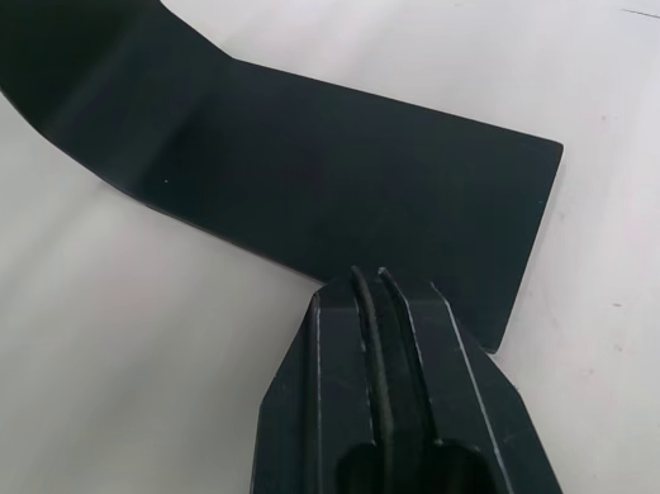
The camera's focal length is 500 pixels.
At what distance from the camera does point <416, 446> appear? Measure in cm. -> approximately 5.8 cm
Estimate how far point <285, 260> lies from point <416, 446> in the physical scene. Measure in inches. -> approximately 2.8 in
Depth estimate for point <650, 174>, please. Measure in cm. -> approximately 14.1 cm
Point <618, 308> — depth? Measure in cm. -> approximately 12.2 cm
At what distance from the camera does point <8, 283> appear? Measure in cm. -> approximately 14.7 cm
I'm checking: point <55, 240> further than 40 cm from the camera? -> no
